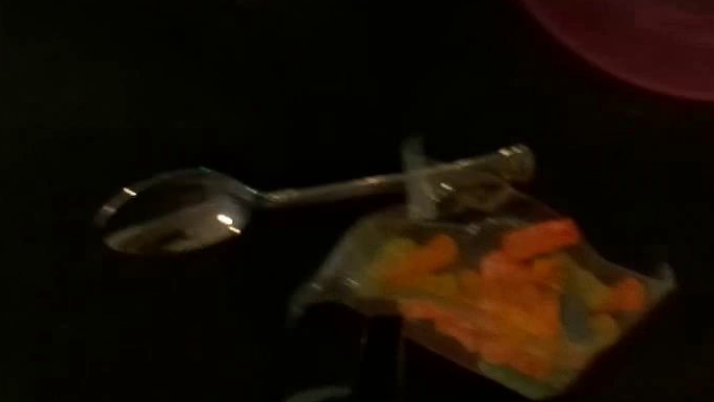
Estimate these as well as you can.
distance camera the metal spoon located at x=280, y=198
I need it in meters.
0.294 meters
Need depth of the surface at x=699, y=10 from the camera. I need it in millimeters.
237 millimeters
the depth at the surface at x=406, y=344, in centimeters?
33.2 centimeters
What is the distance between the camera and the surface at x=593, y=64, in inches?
9.1 inches
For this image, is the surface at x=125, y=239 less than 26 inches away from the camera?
Yes
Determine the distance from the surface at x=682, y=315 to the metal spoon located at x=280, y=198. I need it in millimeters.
173 millimeters
